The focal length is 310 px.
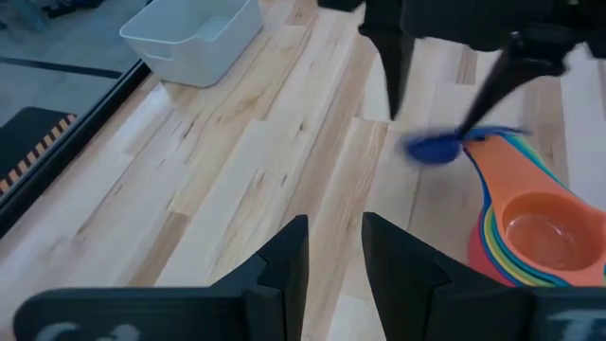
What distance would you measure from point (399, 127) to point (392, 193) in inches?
3.52

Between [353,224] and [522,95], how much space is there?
0.833 feet

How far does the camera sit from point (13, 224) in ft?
1.232

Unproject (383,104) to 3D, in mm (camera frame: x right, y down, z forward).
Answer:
(97, -86, 381)

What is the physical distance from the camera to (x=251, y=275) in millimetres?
63

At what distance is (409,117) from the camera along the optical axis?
362 mm

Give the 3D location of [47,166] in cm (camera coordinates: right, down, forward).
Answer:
(-34.3, -1.0, 40.3)

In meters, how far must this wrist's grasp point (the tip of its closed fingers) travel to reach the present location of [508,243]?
0.158

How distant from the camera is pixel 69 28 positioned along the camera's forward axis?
8.642 feet

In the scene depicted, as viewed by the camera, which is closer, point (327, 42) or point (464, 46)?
point (464, 46)

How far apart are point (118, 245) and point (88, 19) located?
3224 millimetres

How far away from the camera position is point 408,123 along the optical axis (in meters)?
0.357

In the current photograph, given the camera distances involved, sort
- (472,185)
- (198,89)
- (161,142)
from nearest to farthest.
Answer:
(472,185)
(161,142)
(198,89)

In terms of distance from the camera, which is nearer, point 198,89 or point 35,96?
point 198,89

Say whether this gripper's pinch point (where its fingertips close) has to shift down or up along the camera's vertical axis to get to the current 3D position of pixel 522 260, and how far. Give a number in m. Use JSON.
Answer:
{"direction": "down", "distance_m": 0.036}

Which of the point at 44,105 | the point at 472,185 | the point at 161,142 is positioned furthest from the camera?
the point at 44,105

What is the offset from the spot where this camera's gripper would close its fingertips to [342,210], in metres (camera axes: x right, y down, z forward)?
(0.027, 0.018, 0.200)

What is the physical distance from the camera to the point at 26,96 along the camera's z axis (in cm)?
213.9

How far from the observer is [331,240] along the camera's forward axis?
295 mm

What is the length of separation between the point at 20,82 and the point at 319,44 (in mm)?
2827

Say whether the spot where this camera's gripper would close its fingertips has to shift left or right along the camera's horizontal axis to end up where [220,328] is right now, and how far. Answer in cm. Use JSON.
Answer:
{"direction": "left", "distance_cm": 2.0}

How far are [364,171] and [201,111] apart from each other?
0.250 metres

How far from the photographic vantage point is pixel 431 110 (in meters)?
0.363

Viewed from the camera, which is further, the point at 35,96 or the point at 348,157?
the point at 35,96

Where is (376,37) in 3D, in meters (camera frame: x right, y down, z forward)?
(0.047, -0.090, 0.202)

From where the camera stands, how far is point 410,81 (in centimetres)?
39.4

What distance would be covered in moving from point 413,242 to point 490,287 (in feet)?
0.080
